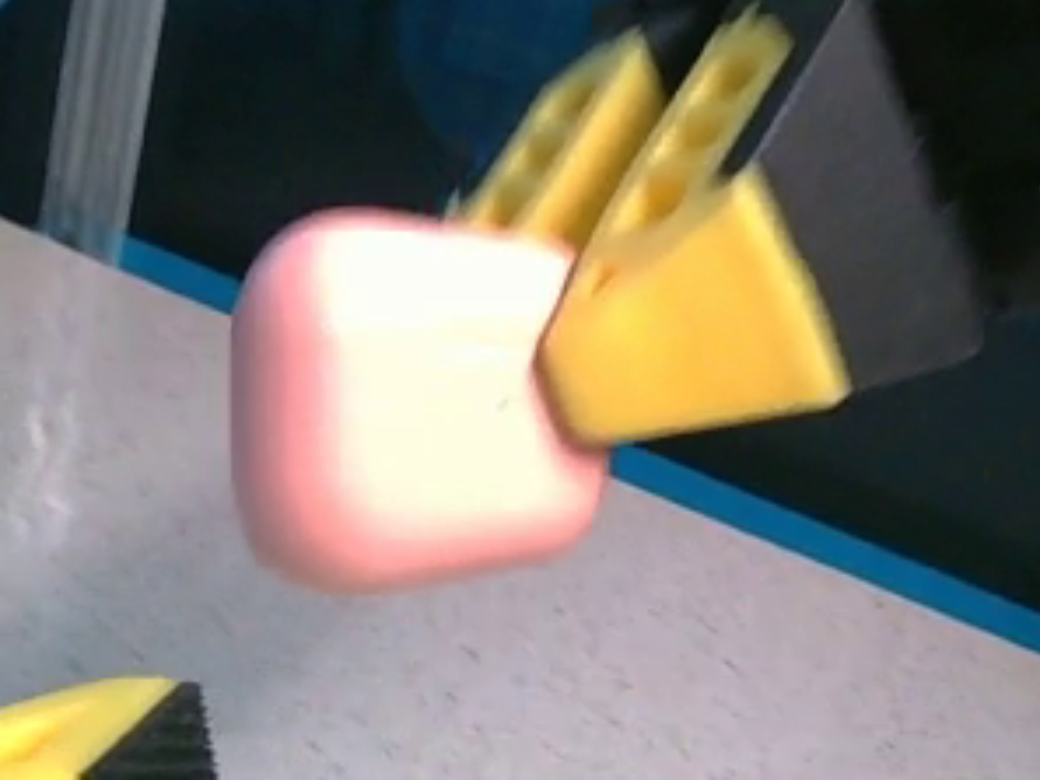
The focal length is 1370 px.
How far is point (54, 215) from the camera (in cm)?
90.1
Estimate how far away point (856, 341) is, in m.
0.19
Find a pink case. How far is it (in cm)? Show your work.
Pixel: (407, 403)
Endpoints: (376, 212), (437, 578)
Size in pixels = √((437 - 376)² + (578 - 212)²) = 371 px
Physical size ≈ 4.4 cm
Distance from the camera = focal length · physical size / size in pixels = 1370 · 4.4 / 371 = 16.2 cm
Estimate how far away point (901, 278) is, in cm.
19.7
